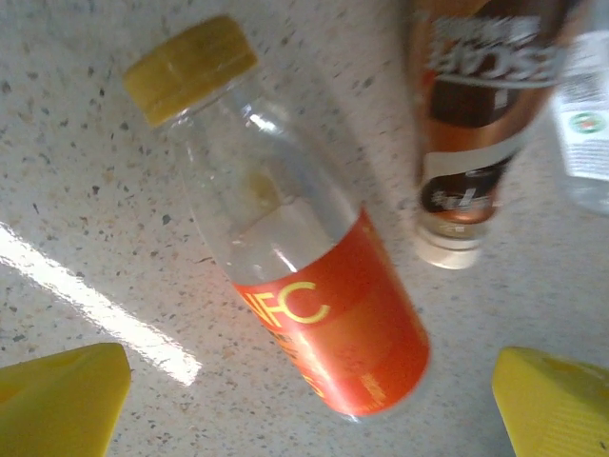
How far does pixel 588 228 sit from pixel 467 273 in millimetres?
108

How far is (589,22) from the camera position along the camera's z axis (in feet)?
0.479

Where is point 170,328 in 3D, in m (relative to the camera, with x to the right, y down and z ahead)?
(-0.061, 0.046, 0.168)

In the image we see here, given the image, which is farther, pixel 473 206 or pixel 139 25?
pixel 473 206

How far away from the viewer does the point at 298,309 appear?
0.400 feet

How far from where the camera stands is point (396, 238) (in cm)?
19.8

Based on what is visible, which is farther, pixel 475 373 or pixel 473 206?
pixel 475 373

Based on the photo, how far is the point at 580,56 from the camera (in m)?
0.158

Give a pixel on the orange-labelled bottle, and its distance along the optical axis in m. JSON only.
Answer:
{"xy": [333, 333], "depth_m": 0.127}

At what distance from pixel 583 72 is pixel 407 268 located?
121mm

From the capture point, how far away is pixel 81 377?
76 mm

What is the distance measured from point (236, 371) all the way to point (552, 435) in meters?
0.148

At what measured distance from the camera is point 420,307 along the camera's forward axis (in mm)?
224

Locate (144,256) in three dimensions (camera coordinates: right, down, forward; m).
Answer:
(-0.066, 0.012, 0.153)

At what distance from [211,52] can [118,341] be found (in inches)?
5.04

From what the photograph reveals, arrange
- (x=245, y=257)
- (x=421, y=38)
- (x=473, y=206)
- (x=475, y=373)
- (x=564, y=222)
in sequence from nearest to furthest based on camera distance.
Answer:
(x=245, y=257) < (x=421, y=38) < (x=473, y=206) < (x=564, y=222) < (x=475, y=373)

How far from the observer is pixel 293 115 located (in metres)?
0.156

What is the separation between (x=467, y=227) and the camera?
0.169 meters
